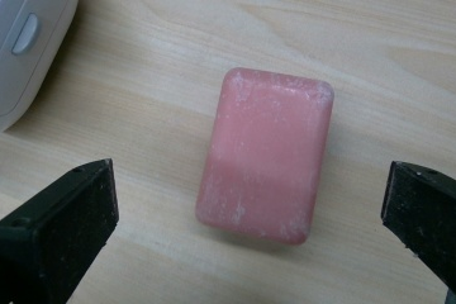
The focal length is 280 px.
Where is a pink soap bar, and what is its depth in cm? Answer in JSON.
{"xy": [261, 174], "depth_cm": 12.1}
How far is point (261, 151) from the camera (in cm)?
12.2
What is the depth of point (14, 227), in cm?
5.5
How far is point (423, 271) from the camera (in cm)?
13.7
